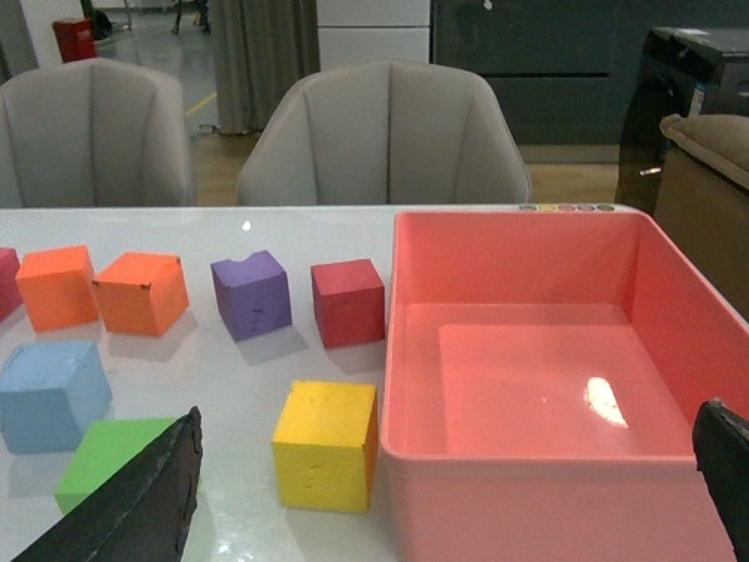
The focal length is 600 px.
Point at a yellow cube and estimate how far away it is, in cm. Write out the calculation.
Position in the image: (327, 444)
Edge pixels: (320, 511), (329, 381)
Span in the image = sqrt((329 - 320)^2 + (511 - 381)^2) = 130 px
Actual span: about 8.7 cm
Distance from the camera = focal length * actual span / span in the image = 600 * 8.7 / 130 = 40.2 cm
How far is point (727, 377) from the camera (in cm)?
42.0
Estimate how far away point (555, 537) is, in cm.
34.3
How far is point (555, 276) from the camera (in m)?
0.608
